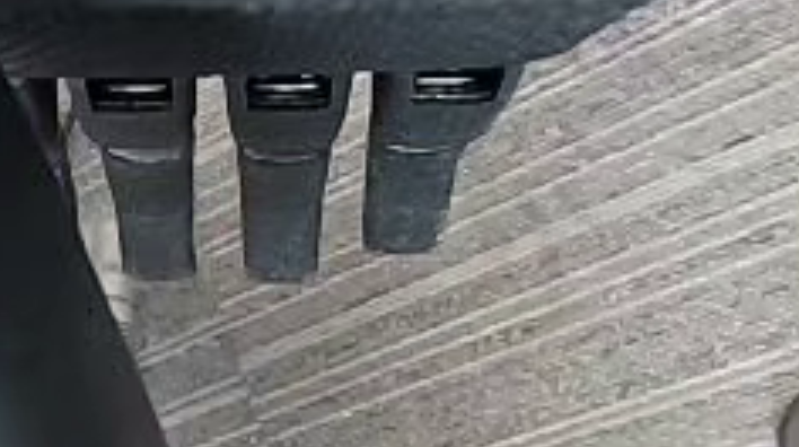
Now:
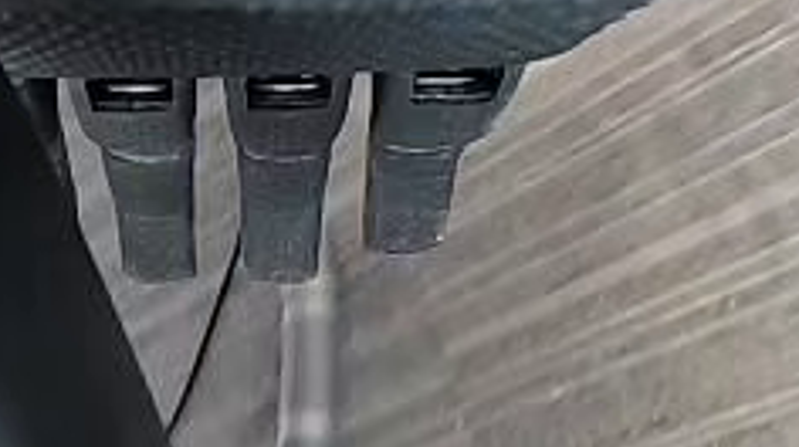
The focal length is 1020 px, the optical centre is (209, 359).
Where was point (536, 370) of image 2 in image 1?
[329, 390]
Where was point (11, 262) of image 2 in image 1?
on the gripper
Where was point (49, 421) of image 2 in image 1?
on the gripper
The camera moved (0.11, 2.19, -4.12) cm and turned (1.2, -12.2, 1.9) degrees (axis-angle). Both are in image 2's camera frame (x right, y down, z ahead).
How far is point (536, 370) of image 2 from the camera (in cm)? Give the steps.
Match in image 1: (329, 390)
Lens distortion: small
With the camera's turn undone = (329, 390) rotated by (-1.2, 12.2, -1.9) degrees = (560, 406)
Disparity in y = 406 - 370 = 36 px
Pixels from centre = 406 - 359 = 47 px
Depth = (focal length × move down - pixels from centre × move ahead) / disparity = (1020 × 2.19 - 47 × (-4.12)) / 36 = (2233.8 - (-193.64)) / 36 = 2427.44 / 36 = 67.4 cm
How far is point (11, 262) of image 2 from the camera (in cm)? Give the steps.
Match in image 1: it moves with the camera, so can't triangulate
Depth by eye ≈ 5.5 cm
